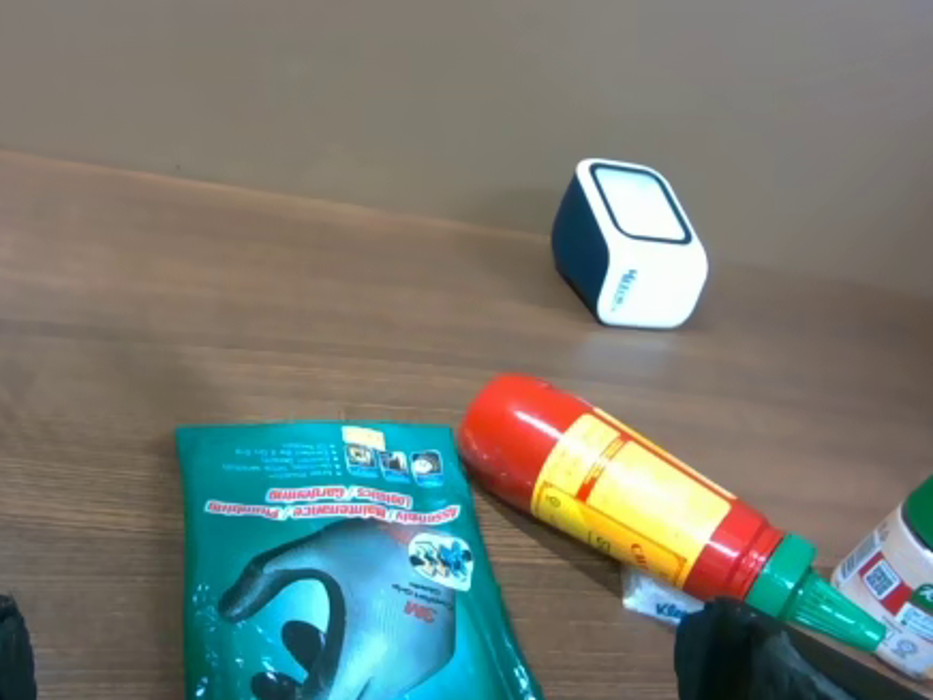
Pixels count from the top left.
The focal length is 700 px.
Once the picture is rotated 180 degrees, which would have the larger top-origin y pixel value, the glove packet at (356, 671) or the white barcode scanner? the white barcode scanner
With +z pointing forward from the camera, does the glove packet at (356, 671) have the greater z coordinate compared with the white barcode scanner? no
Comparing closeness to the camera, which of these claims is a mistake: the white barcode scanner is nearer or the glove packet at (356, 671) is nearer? the white barcode scanner is nearer
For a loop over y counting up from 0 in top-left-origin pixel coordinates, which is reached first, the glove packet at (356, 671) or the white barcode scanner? the white barcode scanner
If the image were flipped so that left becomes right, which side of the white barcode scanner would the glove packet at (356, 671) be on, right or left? right
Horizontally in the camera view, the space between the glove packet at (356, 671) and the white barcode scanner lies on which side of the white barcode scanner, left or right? left
